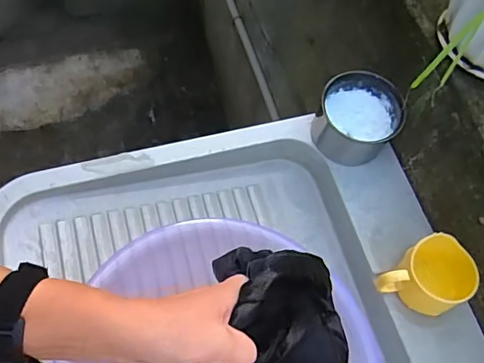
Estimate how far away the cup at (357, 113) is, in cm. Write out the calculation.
Edges: (357, 71), (357, 166)
Actual span ~ 12.9 cm
Span in the image = 166 - 71 = 95 px
Focal length ~ 490 px
Depth = focal length * actual span / span in the image = 490 * 12.9 / 95 = 66.5 cm
